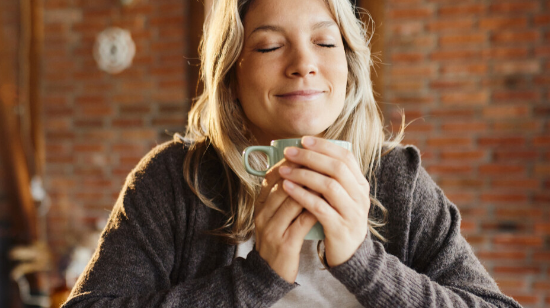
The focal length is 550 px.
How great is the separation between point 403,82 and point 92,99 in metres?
2.10

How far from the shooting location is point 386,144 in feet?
4.09

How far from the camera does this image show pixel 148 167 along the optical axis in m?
1.15

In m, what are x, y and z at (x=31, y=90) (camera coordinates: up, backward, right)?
(0.47, -3.87, -1.78)

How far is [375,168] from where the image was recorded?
1.17 metres

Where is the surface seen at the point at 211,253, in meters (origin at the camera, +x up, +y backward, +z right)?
(-0.20, -1.10, -0.13)

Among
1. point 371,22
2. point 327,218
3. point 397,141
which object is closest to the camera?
point 327,218

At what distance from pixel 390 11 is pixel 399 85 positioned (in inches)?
18.0

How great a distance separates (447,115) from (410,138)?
9.8 inches

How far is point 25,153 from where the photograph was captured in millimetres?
3774

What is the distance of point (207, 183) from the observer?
1142 mm

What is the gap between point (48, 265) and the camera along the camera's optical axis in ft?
12.1

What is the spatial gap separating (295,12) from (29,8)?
3.35 metres

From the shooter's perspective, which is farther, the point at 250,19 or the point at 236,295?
the point at 250,19

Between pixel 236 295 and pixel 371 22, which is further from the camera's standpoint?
pixel 371 22

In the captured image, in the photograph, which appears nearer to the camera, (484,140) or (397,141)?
(397,141)

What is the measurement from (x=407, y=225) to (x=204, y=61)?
0.59 m

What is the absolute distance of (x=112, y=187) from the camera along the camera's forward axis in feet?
12.4

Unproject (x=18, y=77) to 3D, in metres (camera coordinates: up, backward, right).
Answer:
(0.57, -3.91, -1.90)

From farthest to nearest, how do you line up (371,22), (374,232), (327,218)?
1. (371,22)
2. (374,232)
3. (327,218)

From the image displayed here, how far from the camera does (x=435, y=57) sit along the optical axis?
136 inches

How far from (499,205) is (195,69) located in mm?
2062

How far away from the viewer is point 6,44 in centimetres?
391
